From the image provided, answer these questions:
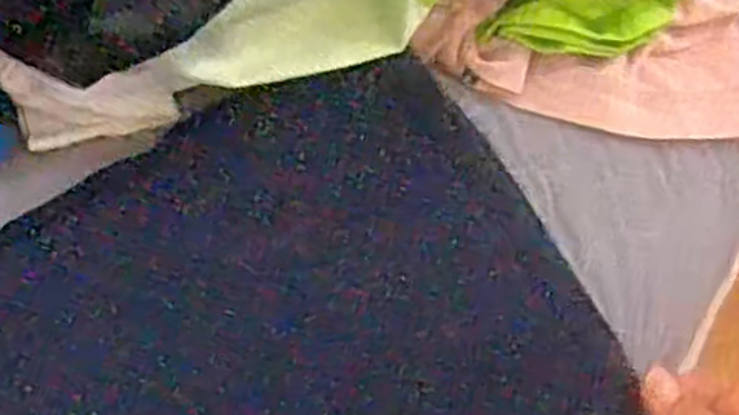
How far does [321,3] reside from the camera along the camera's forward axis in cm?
40.3

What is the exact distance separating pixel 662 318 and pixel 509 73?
13.7cm

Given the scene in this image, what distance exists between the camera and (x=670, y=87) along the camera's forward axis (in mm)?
439

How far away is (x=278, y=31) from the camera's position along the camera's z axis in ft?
1.32

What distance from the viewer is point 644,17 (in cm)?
43.1

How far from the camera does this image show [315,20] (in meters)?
0.40

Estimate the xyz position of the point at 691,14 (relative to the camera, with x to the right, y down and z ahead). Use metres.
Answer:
(0.160, -0.096, 0.448)

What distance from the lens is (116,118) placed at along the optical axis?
17.68 inches

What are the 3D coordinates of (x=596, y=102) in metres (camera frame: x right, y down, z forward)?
(0.109, -0.050, 0.435)

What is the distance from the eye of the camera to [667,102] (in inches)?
17.13

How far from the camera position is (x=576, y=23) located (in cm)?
42.8

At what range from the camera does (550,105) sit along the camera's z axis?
0.43 m

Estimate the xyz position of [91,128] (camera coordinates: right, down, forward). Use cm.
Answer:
(-13.5, -3.8, 44.5)

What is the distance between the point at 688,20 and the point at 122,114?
0.929ft

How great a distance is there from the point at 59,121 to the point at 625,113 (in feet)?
0.88
